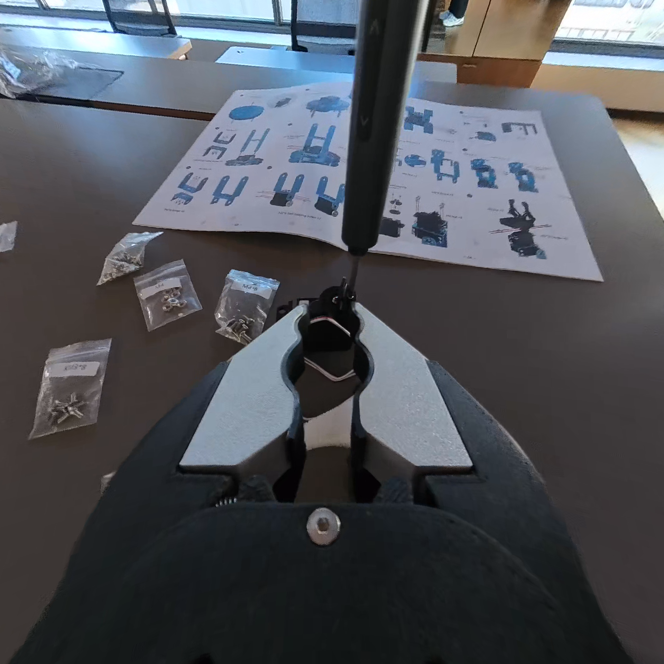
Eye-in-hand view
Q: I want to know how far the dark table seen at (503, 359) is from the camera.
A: Roughly 7.6 in.
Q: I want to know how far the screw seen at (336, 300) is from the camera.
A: Roughly 6.3 in.
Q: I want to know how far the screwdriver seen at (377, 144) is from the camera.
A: Roughly 3.5 in.
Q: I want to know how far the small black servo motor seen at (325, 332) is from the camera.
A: Roughly 6.8 in.
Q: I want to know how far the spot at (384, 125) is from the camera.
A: Roughly 3.3 in.
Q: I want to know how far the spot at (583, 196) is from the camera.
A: Roughly 11.0 in.
